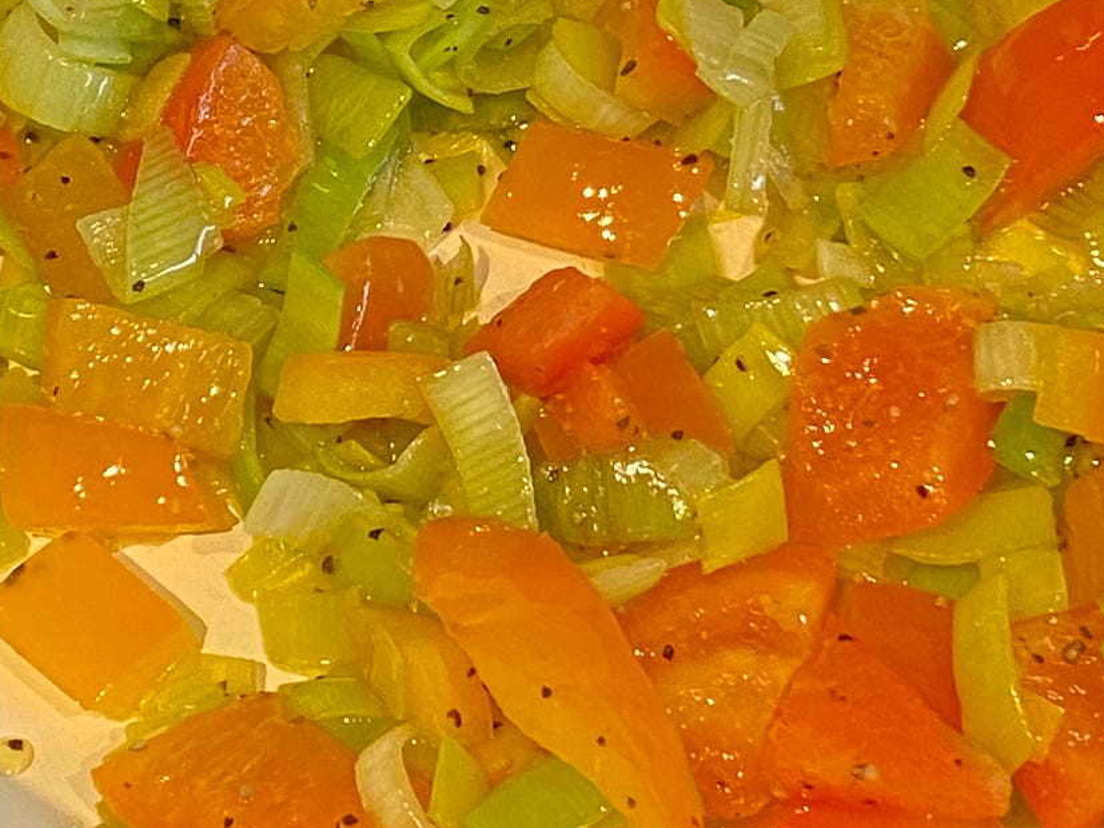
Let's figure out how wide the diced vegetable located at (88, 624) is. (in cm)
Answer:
1.6 centimeters
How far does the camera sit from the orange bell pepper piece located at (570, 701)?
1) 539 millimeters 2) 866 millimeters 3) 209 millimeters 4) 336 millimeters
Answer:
4)
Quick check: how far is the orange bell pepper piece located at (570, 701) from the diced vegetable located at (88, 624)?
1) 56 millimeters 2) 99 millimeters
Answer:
1)
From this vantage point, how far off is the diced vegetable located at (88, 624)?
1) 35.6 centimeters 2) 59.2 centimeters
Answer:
1)
